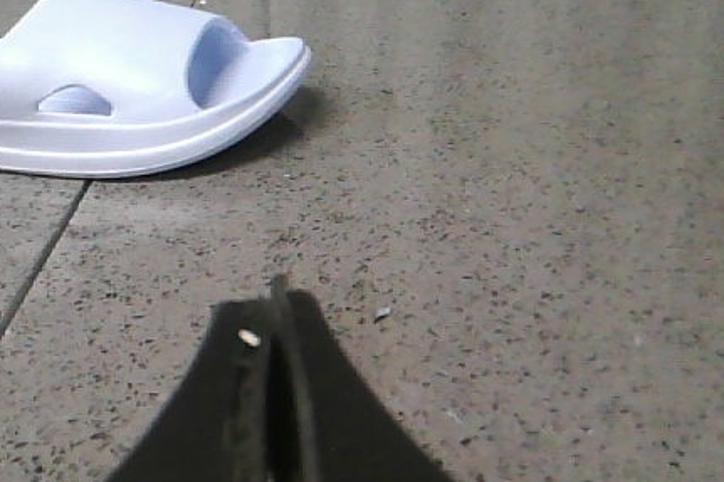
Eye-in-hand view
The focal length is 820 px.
Question: Lateral offset direction of the slipper located at (110, 83) relative to the TCP: left or right?
A. right B. left
Answer: B. left

Question: What's the range from the camera to the slipper located at (110, 83)?
A. 71.5 centimetres B. 34.3 centimetres
Answer: B. 34.3 centimetres

